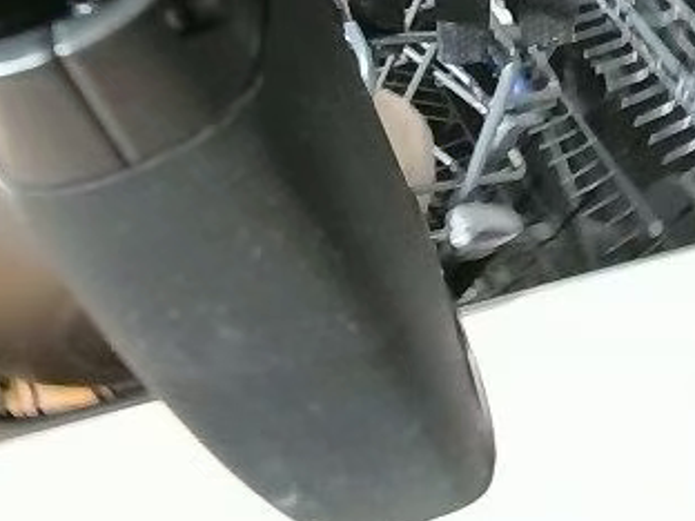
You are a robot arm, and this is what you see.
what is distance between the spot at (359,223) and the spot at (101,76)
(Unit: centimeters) It's about 2.5 centimeters.
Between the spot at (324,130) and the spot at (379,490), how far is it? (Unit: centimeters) Around 4.9 centimeters, point to point.
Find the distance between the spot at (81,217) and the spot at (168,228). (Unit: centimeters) approx 0.7 centimeters
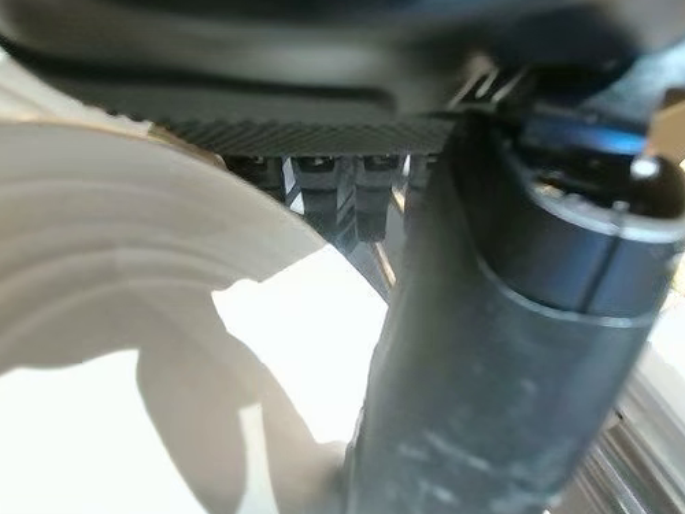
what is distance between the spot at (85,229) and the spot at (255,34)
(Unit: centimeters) It's about 10.8 centimeters.
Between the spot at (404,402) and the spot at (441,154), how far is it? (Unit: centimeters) Around 4.0 centimeters, point to point.
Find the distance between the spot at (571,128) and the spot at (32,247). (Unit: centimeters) approx 14.4 centimeters
